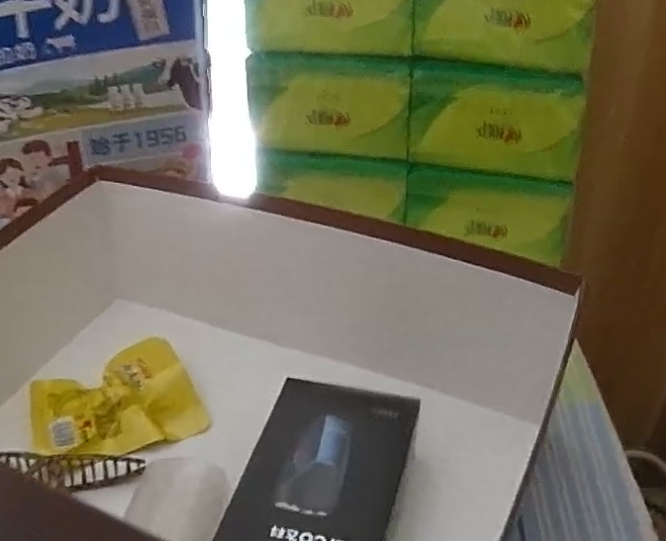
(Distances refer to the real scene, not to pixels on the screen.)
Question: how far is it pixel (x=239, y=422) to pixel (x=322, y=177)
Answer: 233 mm.

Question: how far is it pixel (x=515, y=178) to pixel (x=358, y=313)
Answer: 188 mm.

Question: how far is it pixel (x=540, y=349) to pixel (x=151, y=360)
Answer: 247 mm.

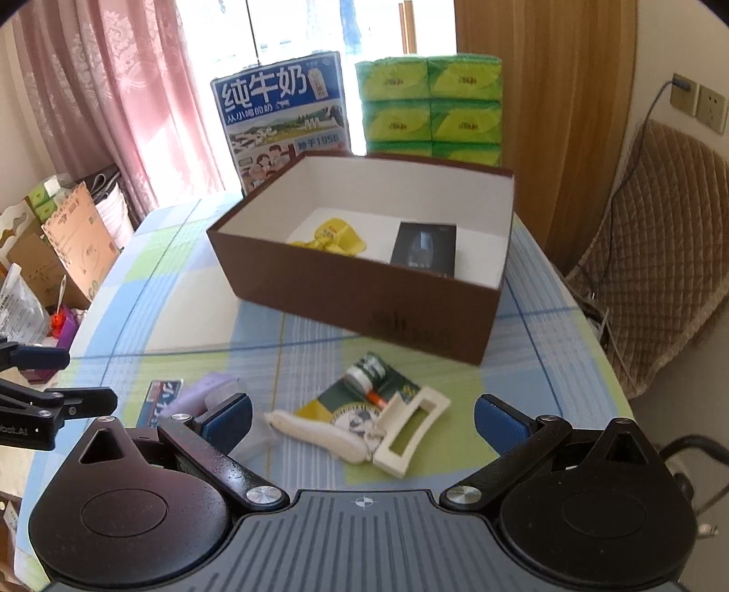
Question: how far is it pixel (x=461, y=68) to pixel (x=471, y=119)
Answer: 100 mm.

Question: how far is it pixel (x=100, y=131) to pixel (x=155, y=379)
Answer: 1573 mm.

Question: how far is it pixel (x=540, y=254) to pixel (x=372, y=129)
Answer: 381 mm.

